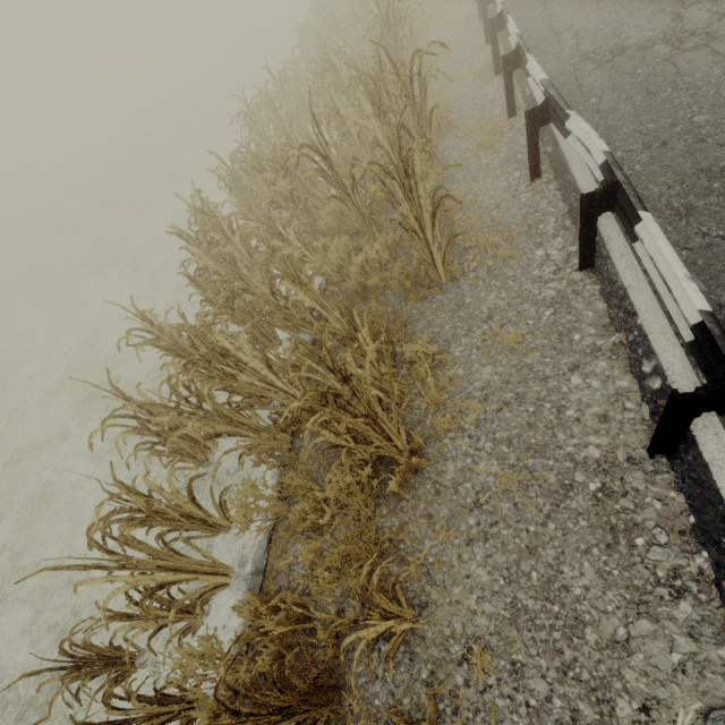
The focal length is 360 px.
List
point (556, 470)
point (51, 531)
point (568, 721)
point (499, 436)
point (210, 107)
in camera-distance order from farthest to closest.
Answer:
point (210, 107)
point (51, 531)
point (499, 436)
point (556, 470)
point (568, 721)

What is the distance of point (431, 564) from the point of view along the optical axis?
2.87 meters

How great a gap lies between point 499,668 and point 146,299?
422 inches

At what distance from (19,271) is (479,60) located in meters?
24.2

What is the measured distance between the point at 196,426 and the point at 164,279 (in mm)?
8052

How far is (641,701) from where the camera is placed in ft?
6.70

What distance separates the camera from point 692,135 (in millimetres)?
3971

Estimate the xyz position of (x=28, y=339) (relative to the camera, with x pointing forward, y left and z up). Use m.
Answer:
(12.39, 11.40, 0.79)

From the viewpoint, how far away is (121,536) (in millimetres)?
3287

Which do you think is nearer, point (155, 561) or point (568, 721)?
point (568, 721)

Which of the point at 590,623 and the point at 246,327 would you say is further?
the point at 246,327

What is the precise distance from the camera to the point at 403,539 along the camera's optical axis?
3.05 meters

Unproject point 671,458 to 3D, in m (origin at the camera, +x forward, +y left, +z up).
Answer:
(2.56, -2.18, -0.68)

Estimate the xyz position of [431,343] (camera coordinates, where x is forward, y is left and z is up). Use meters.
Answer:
(3.88, -0.73, 0.20)

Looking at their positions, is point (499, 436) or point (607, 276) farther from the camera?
point (607, 276)

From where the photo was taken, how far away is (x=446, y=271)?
4434 millimetres

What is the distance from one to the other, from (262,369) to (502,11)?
7805 millimetres

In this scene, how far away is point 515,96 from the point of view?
253 inches

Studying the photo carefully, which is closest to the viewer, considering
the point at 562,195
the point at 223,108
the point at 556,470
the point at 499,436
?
the point at 556,470

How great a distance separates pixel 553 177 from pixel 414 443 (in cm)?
409

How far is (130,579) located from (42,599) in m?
3.60

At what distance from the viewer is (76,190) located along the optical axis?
27.5 m
